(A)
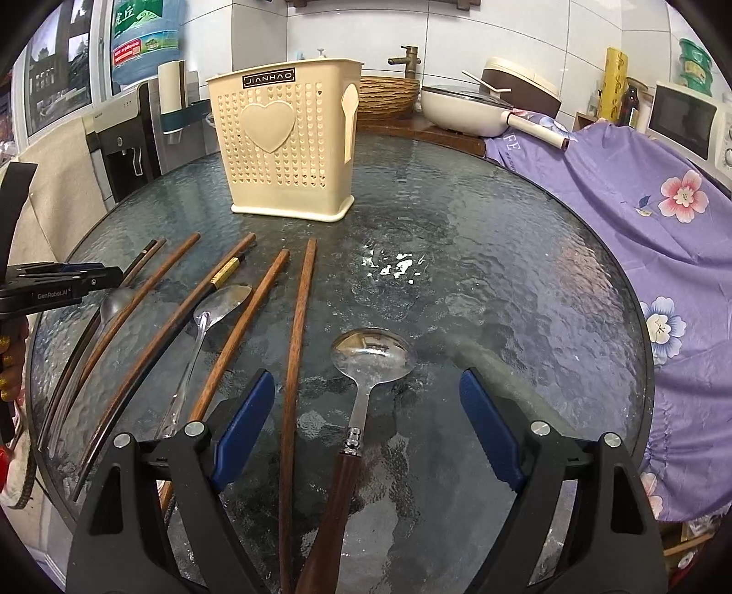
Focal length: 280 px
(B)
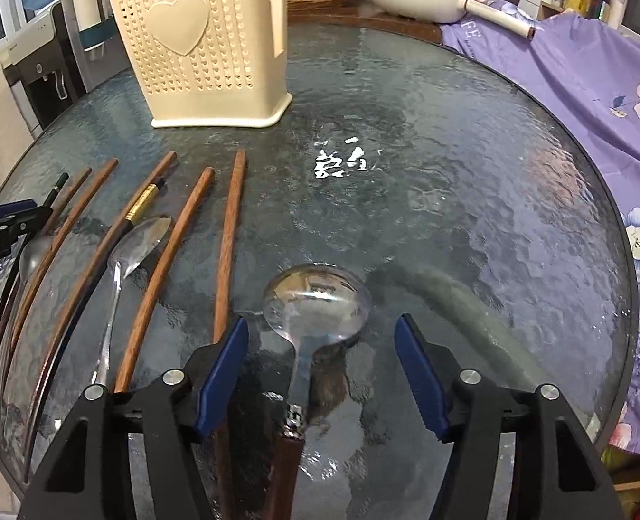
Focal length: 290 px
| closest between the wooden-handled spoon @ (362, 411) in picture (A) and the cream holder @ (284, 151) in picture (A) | the wooden-handled spoon |
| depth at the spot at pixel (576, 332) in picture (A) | 17.6 centimetres |
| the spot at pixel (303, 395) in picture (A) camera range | 14.0 centimetres |
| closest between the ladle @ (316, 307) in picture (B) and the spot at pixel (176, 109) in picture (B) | the ladle @ (316, 307) in picture (B) |
